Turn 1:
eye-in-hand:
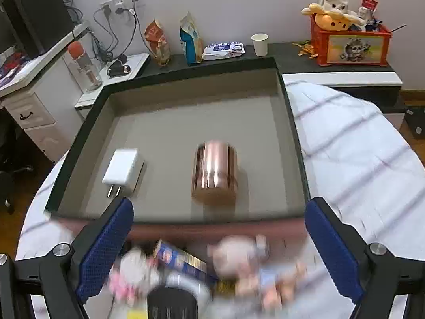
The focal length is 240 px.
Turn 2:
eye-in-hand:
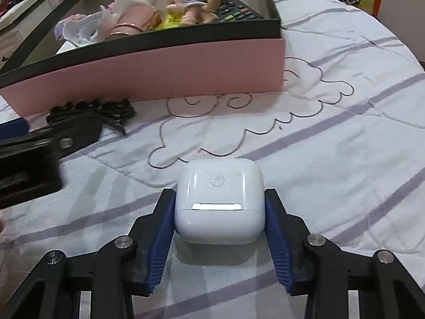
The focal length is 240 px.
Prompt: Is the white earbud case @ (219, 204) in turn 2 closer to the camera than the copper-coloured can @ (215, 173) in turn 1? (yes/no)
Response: yes

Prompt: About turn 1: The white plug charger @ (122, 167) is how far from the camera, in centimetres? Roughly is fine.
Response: around 28 cm

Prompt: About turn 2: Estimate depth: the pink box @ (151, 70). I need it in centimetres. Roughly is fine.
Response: around 16 cm

